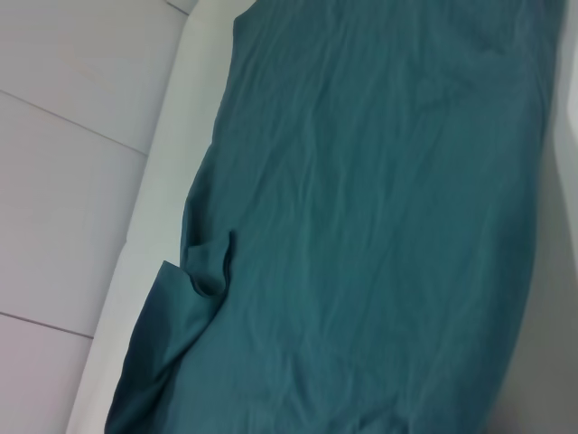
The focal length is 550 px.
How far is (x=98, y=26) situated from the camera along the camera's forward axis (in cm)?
118.4

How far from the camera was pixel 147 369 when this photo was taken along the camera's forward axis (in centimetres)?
61.6

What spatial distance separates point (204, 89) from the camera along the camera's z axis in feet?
3.07

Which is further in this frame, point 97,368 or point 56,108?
point 56,108

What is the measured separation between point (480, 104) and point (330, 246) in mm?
160

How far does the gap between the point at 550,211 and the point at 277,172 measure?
30.4cm

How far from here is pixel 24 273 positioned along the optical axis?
95.9 centimetres

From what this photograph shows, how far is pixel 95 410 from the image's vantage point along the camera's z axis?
0.81 meters

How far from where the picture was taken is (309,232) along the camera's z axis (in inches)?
19.18

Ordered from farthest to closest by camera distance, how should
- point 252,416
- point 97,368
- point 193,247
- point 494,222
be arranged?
point 97,368 > point 193,247 > point 252,416 > point 494,222

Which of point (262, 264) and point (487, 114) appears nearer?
point (487, 114)

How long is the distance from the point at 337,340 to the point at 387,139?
0.541 ft

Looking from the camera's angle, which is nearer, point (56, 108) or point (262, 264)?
point (262, 264)

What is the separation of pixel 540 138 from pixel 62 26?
3.488 ft

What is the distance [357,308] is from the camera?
16.06 inches

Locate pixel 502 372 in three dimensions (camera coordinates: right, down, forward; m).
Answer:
(0.116, 0.085, 0.307)

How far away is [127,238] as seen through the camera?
1.04m

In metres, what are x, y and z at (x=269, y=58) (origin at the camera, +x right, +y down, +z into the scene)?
(-0.031, -0.206, 0.701)

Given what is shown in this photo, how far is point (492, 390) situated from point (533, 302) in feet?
0.18

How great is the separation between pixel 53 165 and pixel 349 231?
785mm

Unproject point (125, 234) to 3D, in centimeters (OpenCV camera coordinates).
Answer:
(-33.4, 2.9, 109.4)

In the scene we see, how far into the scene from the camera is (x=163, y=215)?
876 millimetres

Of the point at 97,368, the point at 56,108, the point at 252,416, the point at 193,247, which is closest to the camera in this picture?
the point at 252,416
